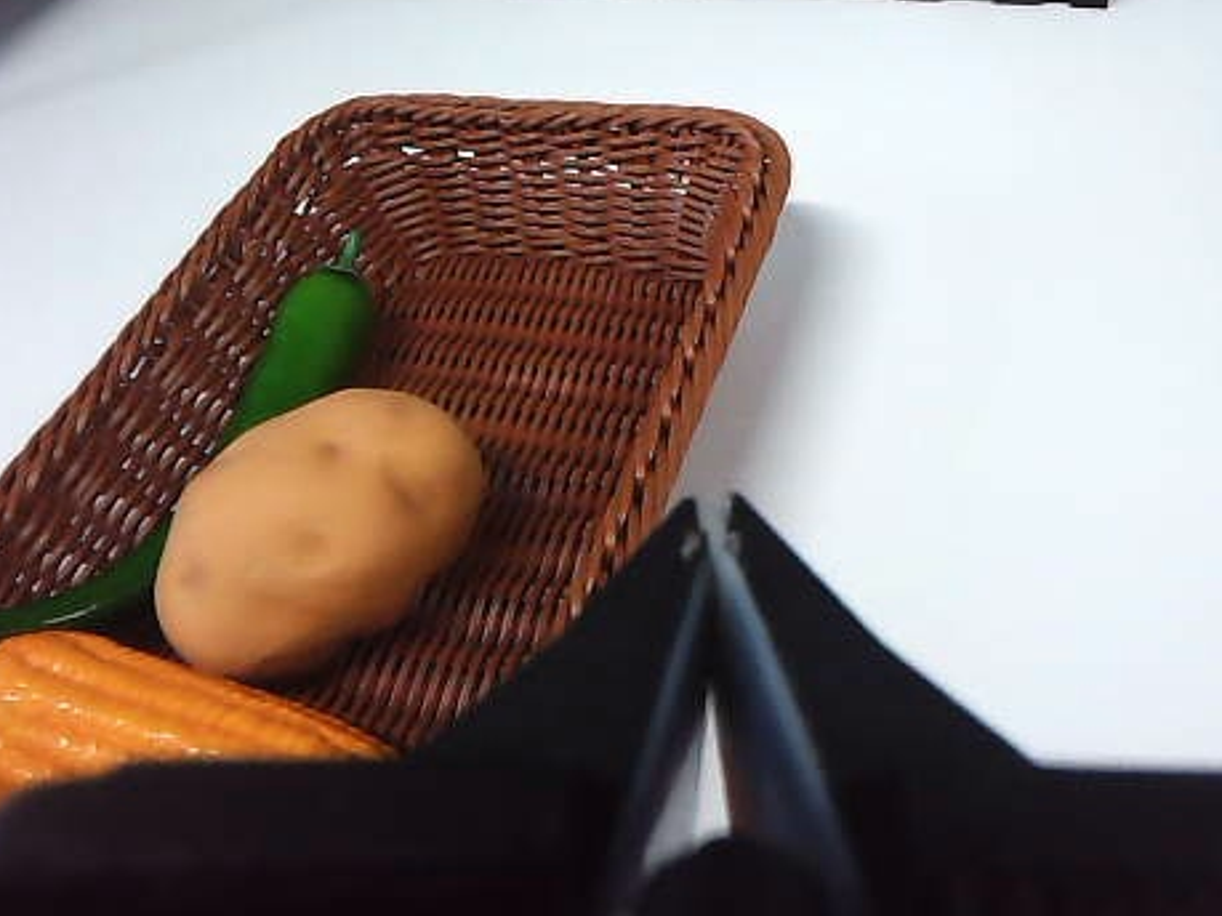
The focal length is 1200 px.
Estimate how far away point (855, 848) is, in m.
0.067
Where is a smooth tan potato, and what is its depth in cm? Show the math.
Location: (323, 520)
Opposite edges: (257, 427), (370, 631)
Size in the image = sqrt((370 - 257)**2 + (631 - 427)**2) = 233 px
Real size ~ 6.4 cm
Distance = focal length * real size / size in the image = 1200 * 6.4 / 233 = 33.0 cm
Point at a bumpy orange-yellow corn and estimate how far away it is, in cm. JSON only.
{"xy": [57, 706], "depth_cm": 28.4}
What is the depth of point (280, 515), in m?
0.309
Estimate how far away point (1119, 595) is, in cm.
33.6
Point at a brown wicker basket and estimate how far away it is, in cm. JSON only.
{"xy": [565, 254], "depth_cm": 45.3}
